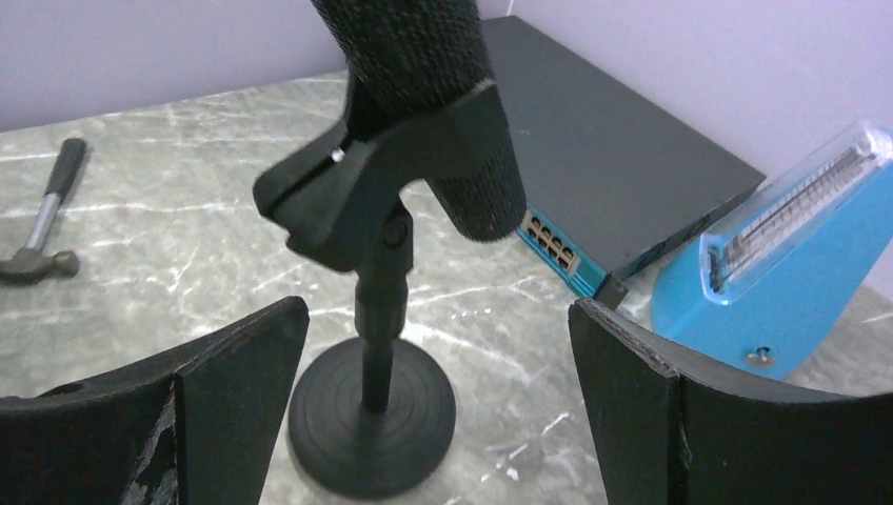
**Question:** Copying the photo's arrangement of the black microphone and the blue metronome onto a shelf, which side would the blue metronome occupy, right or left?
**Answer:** Right.

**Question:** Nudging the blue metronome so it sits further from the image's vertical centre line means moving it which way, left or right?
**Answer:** Right.

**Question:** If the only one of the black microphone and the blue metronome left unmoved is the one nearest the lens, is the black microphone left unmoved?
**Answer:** Yes.

